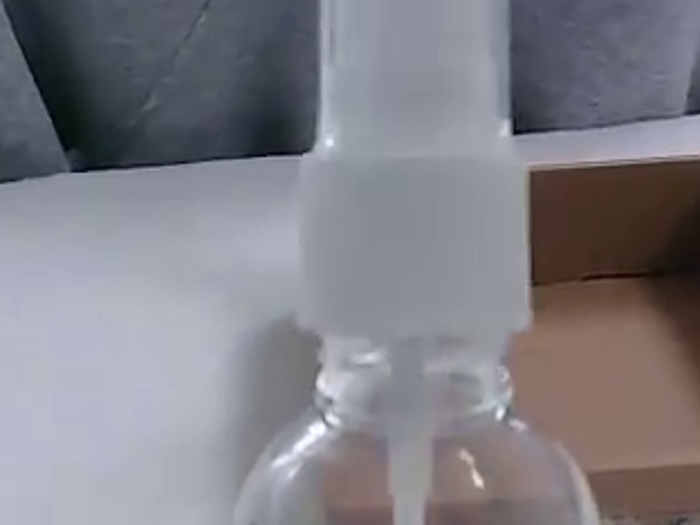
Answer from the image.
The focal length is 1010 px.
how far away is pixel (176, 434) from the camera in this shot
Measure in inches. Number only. 15.6
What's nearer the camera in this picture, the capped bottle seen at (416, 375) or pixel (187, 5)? capped bottle seen at (416, 375)
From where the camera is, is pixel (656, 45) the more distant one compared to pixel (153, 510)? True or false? true
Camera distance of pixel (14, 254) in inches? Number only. 19.8
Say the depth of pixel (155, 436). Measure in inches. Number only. 15.6
